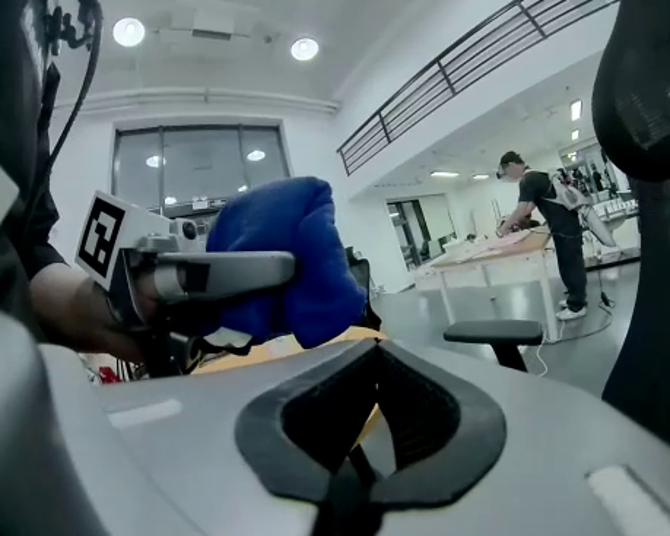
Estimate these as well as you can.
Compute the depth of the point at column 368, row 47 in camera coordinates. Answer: The picture puts the point at column 368, row 47 at a depth of 3.06m.
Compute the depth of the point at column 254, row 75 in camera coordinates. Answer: The picture puts the point at column 254, row 75 at a depth of 3.48m.
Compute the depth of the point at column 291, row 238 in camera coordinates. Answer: The picture puts the point at column 291, row 238 at a depth of 0.17m.
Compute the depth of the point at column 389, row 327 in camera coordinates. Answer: The picture puts the point at column 389, row 327 at a depth of 2.92m.
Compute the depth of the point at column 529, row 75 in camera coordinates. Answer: The picture puts the point at column 529, row 75 at a depth of 1.33m.
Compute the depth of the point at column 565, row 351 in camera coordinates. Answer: The picture puts the point at column 565, row 351 at a depth of 0.96m.
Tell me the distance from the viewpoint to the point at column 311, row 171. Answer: Relative to the camera, the point at column 311, row 171 sits at a depth of 4.57m.
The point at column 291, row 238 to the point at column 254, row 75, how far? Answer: distance from the point at column 291, row 238 to the point at column 254, row 75 is roughly 5.33m
